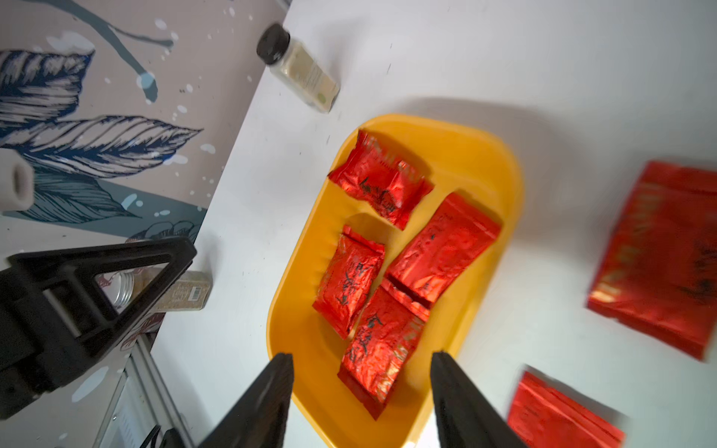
Given the gripper's current pointing direction, how far ahead of the fingertips is the shallow yellow-orange plastic storage box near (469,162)?

Approx. 150 millimeters.

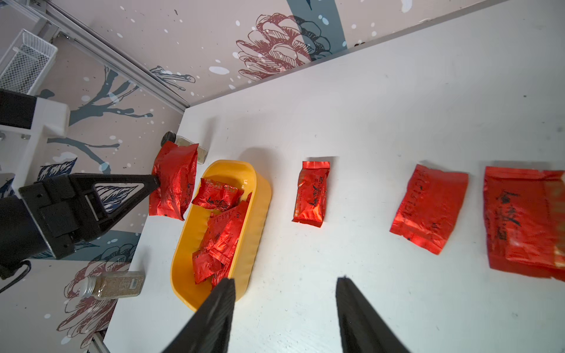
Given the gripper's current pointing direction, how far ahead of the fingertips is the shallow yellow-orange plastic storage box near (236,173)?

Approx. 314 millimeters.

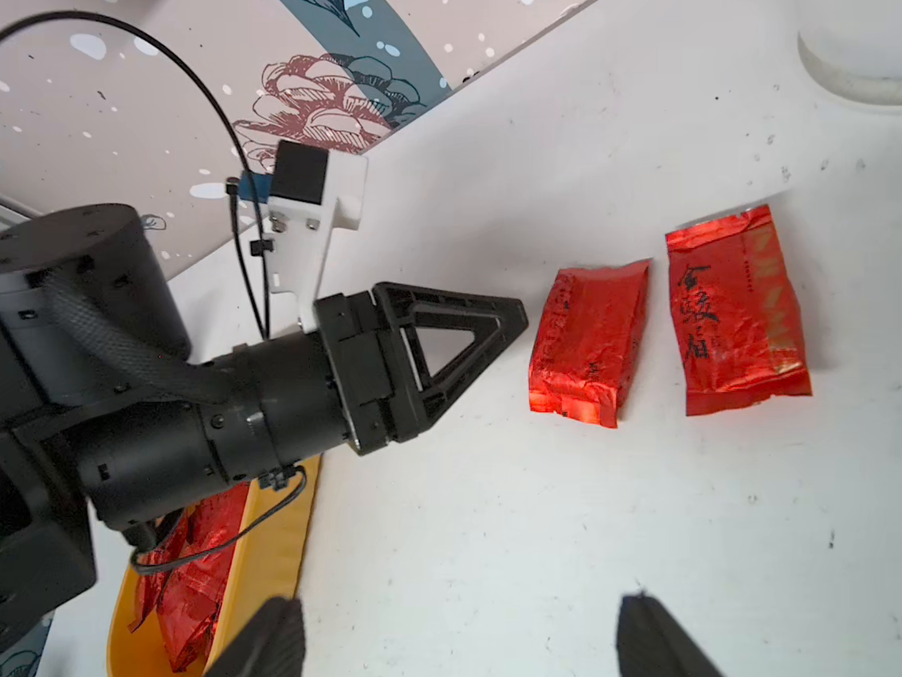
Given the gripper's current pointing direction, how far ahead of the fingertips is the shallow yellow-orange plastic storage box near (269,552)?

Approx. 215 millimeters.

